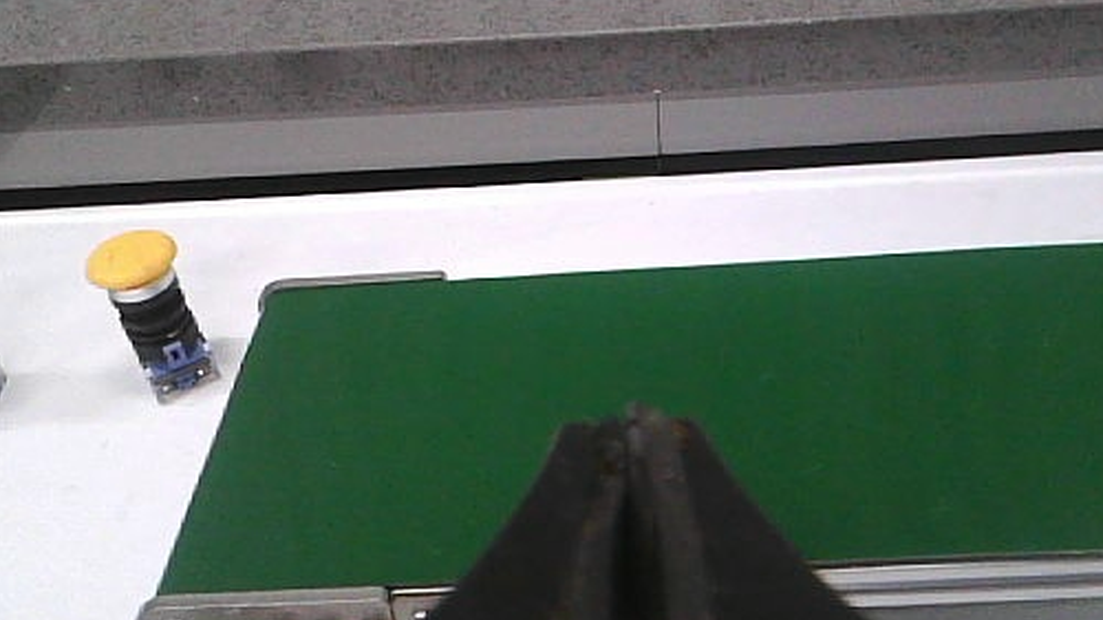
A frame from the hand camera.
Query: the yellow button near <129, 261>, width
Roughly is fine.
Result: About 4 cm
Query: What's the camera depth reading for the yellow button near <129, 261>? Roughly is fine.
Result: About 47 cm
